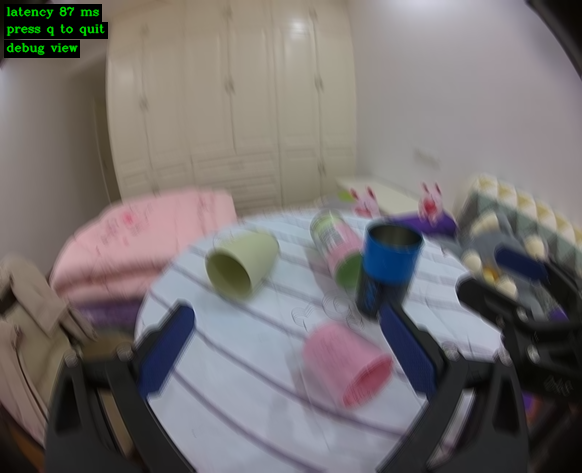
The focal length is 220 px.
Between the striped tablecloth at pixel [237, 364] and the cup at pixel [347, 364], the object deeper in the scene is the striped tablecloth.
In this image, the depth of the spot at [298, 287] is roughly 0.32 m.
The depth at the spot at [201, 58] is 1.38 m.
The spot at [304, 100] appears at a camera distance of 1.75 m.
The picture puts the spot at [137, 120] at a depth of 1.48 m.
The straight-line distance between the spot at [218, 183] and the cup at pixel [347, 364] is 2.02 m.
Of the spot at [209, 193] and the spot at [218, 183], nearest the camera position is the spot at [209, 193].
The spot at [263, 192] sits 2.08 m from the camera.
